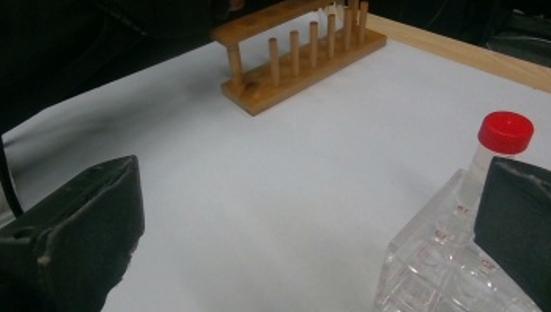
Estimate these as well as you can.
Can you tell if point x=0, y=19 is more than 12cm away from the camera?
yes
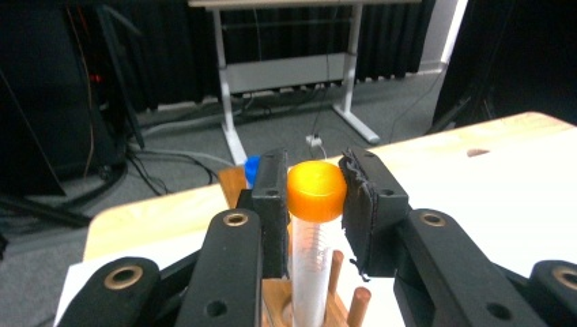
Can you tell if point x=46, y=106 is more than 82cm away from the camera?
yes
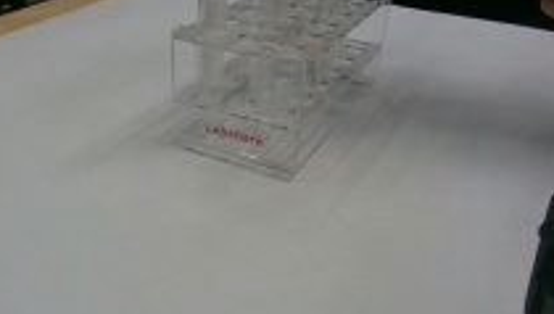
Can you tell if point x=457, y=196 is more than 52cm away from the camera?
no
